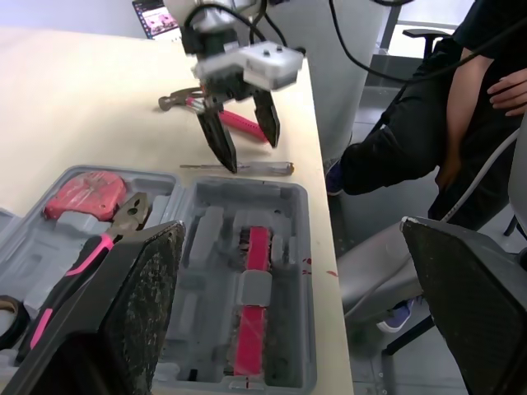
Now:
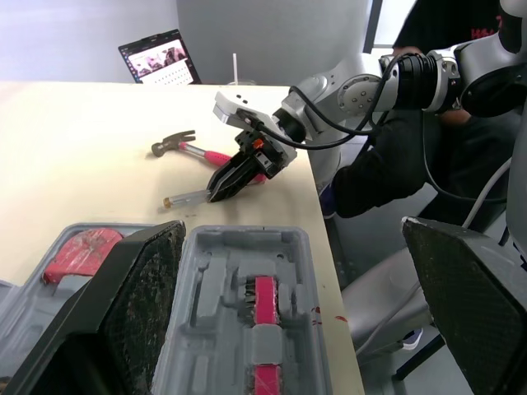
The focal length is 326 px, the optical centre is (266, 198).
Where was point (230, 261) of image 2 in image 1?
[227, 211]
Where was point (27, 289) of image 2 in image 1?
[28, 221]
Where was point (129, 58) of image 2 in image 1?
[143, 14]
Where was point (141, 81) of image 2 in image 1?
[153, 38]
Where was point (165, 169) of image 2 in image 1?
[171, 122]
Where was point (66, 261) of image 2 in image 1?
[66, 198]
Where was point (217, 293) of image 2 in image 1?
[212, 239]
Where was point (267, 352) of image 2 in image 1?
[255, 295]
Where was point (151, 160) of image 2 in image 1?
[158, 113]
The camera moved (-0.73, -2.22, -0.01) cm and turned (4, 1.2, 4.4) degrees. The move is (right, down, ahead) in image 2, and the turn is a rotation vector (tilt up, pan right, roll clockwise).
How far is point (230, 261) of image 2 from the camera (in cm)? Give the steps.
In image 1: (227, 211)
Lens distortion: small
Without the rotation = (227, 211) rotated by (-4, -1.2, -4.4) degrees = (222, 237)
Disparity in y = 237 - 261 = -24 px
Pixels from centre = 237 - 198 = 39 px
Depth = (focal length * move down - pixels from centre * move ahead) / disparity = (326 * (-2.22) - 39 * (-0.01)) / (-24) = (-723.72 - (-0.39)) / (-24) = -723.33 / (-24) = 30.1 cm
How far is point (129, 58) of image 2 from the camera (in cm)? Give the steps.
In image 1: (143, 14)
Lens distortion: small
Without the rotation = (143, 14) rotated by (-4, -1.2, -4.4) degrees = (127, 51)
Disparity in y = 51 - 58 = -7 px, too small to triangulate
Depth by eye ≈ 89.8 cm
